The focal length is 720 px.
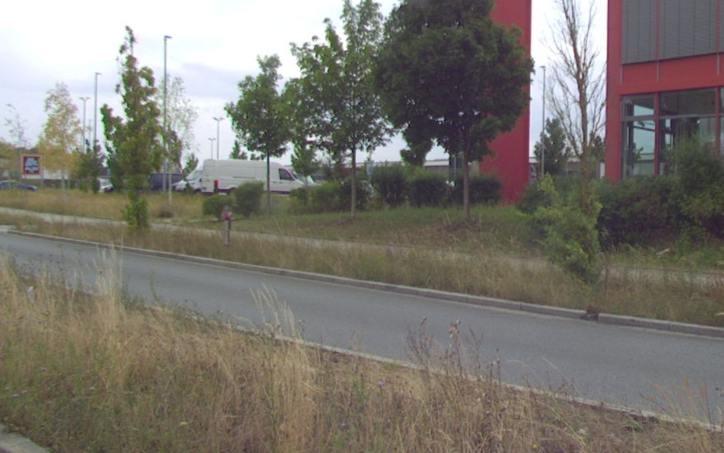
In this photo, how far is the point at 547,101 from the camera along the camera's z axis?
1161 cm

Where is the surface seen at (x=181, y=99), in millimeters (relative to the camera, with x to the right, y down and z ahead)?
(-8611, -6026, 36510)

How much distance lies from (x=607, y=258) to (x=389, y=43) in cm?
1150

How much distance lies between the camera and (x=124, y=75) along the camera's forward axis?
73.5ft

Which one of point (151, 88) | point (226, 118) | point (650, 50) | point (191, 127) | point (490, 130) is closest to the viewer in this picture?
point (490, 130)

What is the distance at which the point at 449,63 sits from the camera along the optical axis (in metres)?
19.5

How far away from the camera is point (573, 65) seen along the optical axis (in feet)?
37.1

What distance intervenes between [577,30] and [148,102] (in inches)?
588

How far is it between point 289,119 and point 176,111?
1256 centimetres

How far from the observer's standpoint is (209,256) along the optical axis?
17.3m

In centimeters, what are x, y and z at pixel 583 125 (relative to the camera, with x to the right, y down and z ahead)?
(362, -160, 1138)

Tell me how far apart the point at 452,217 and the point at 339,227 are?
4007 millimetres

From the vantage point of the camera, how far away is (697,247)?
628 inches

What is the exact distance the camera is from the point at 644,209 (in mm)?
16368

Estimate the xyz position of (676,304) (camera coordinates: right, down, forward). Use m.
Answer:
(4.40, 1.08, 9.67)

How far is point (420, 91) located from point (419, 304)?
1043 cm

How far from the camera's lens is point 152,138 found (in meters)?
22.2

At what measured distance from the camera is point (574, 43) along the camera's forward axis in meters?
11.4

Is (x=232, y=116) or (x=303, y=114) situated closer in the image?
(x=303, y=114)

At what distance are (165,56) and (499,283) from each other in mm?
43138

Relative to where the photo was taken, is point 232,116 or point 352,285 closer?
point 352,285

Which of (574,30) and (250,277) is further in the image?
(250,277)

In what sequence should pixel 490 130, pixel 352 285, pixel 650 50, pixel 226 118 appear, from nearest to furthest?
pixel 352 285 → pixel 490 130 → pixel 650 50 → pixel 226 118
